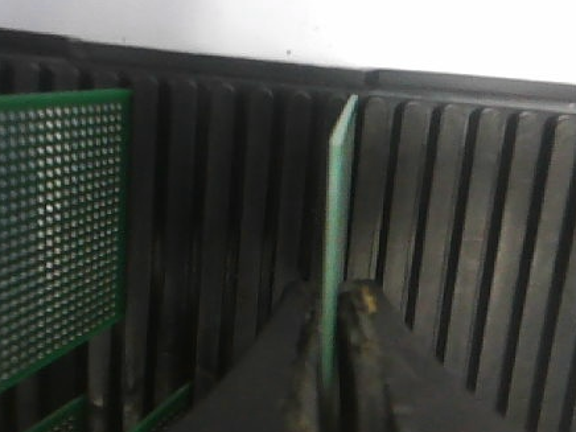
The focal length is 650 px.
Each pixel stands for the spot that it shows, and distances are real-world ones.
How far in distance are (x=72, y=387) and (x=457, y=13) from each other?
14.8 cm

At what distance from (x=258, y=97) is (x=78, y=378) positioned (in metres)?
0.088

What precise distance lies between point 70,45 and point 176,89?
0.163ft

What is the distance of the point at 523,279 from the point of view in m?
0.164

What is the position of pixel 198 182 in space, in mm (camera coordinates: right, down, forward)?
(-22, -8, 165)

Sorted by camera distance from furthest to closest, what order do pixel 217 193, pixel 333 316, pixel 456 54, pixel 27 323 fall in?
pixel 456 54 > pixel 217 193 > pixel 27 323 > pixel 333 316

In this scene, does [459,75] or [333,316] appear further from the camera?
[459,75]

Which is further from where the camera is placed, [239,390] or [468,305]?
[468,305]

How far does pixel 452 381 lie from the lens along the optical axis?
3.36 inches

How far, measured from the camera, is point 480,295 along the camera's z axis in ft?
0.546

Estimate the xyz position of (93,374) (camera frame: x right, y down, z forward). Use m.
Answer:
(-0.051, 0.041, 0.176)

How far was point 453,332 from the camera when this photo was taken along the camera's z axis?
167 mm

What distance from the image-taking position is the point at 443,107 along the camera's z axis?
15.6 cm

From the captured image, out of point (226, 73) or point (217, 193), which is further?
point (226, 73)

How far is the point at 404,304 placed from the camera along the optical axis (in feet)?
0.555

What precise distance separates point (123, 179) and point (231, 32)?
0.056m

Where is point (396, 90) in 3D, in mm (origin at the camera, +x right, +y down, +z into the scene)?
(30, -35, 178)

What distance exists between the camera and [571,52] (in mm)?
182

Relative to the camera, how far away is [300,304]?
112 mm

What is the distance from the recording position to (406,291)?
168mm

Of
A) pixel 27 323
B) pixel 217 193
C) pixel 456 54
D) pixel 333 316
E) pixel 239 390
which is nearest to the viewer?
pixel 239 390

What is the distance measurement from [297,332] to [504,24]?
0.125 metres
